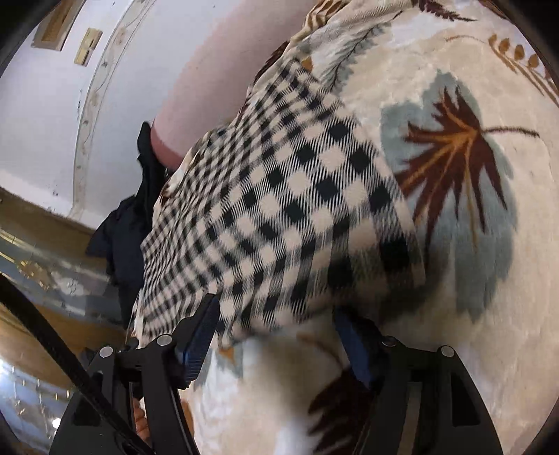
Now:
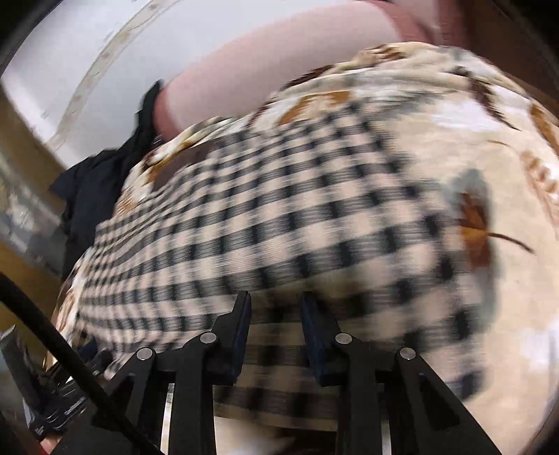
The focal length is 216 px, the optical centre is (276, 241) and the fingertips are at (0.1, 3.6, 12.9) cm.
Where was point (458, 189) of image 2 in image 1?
[430, 101]
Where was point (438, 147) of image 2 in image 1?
[400, 68]
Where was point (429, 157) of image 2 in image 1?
[394, 82]
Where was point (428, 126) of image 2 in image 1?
[384, 54]
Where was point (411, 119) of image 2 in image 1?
[368, 56]
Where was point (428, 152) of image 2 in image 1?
[391, 77]
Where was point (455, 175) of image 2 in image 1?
[424, 89]
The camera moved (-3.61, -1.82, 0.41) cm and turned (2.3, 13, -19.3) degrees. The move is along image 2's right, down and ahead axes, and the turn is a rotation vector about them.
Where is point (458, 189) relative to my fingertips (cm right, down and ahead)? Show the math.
Same point in image 1: (430, 101)
Lens distortion: large, but it has little effect on this depth
With the camera's turn undone = (430, 101) rotated by (-2.3, -13, 19.3) degrees = (393, 172)
Shift in x = 393 - 458 = -65 px
Pixels from centre = 393 - 276 = 117 px
Depth = (focal length * move right - pixels from centre * move ahead) / shift = (216 * (-3.61) - 117 * 0.41) / (-65) = (-779.76 - 47.97) / (-65) = -827.73 / (-65) = 12.7 cm
Right of the camera ≈ 15.1 cm
Down from the camera ≈ -4.3 cm
From the fingertips = (right, down, depth) - fingertips = (15.1, -4.3, 12.7) - (0.1, 3.6, 12.9) = (15.0, -7.9, -0.2) cm
If I closed now, would that point be between the fingertips? no
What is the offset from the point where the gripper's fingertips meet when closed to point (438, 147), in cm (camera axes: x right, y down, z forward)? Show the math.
Same point in image 1: (400, 68)
Lens distortion: too large to triangulate
Depth ≈ 16.2 cm
Right of the camera ≈ 17.1 cm
Down from the camera ≈ -9.9 cm
From the fingertips = (right, down, depth) - fingertips = (17.1, -9.9, 16.2) - (0.1, 3.6, 12.9) = (17.0, -13.5, 3.3) cm
If I closed now, would that point be between the fingertips? no
